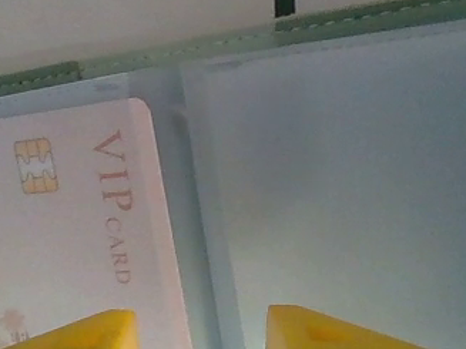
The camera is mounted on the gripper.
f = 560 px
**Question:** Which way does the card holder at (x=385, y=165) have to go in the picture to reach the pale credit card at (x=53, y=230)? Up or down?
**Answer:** down

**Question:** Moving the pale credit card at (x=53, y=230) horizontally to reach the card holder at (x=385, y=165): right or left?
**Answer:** right

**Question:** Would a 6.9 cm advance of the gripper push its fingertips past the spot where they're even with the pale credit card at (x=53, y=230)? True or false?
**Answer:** true

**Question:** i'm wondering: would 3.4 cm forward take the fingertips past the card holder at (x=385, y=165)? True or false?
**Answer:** true

